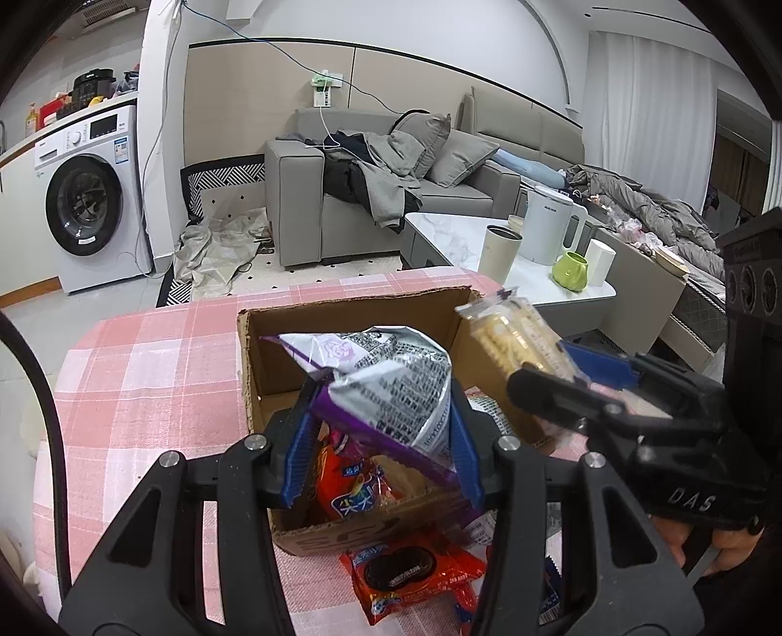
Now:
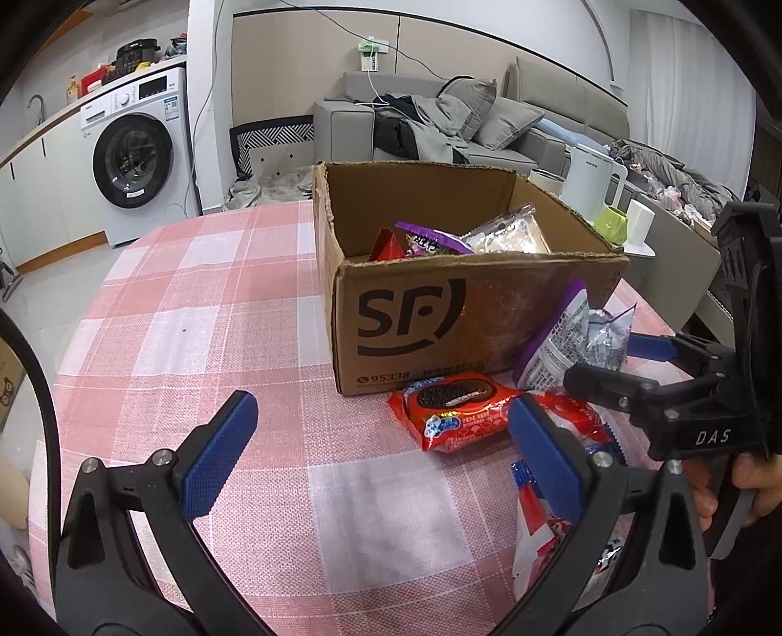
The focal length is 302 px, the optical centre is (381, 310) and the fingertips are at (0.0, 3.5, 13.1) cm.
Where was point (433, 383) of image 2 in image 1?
[378, 553]
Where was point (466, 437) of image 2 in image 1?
[410, 603]
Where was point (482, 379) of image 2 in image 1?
[423, 548]
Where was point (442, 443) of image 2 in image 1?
[387, 610]
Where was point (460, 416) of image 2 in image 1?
[401, 596]
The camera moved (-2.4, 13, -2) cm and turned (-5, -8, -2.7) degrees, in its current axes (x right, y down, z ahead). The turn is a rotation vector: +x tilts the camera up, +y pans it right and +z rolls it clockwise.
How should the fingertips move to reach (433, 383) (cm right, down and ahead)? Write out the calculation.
Same point in image 1: (378, 553)
Lens distortion: too large to triangulate
Depth ≈ 22.5 cm
Right of the camera ≈ 4.0 cm
Down from the camera ≈ 5.6 cm
From the fingertips = (right, down, depth) − fingertips = (4.0, 5.6, 22.5) − (0.0, 3.5, 13.1) = (4.0, 2.1, 9.4) cm
Between the fingers? no
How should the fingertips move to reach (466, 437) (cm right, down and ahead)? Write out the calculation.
Same point in image 1: (410, 603)
Lens distortion: too large to triangulate
Depth ≈ 17.8 cm
Right of the camera ≈ 5.5 cm
Down from the camera ≈ 8.2 cm
From the fingertips = (right, down, depth) − fingertips = (5.5, 8.2, 17.8) − (0.0, 3.5, 13.1) = (5.5, 4.7, 4.7) cm
Between the fingers? no
